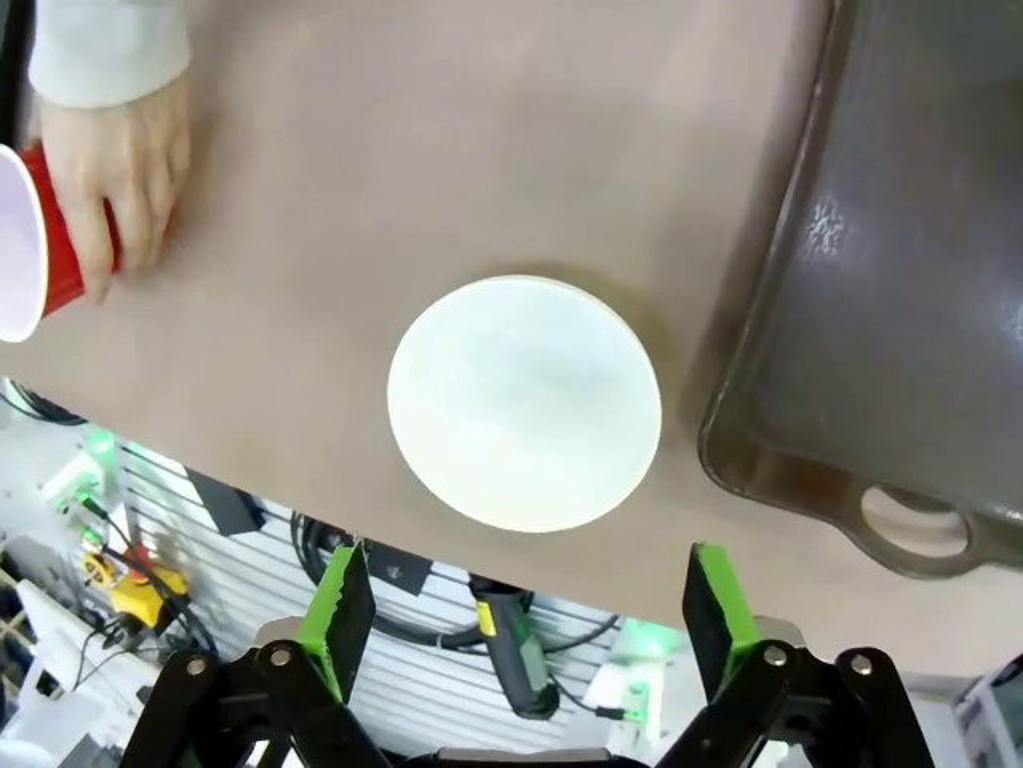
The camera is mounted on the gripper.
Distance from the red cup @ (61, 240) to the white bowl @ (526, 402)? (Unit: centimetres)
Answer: 22 centimetres
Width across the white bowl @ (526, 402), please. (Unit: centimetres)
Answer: 11 centimetres
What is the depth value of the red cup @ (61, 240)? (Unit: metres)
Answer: 0.20 metres
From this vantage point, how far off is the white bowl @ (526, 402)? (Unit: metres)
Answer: 0.24 metres
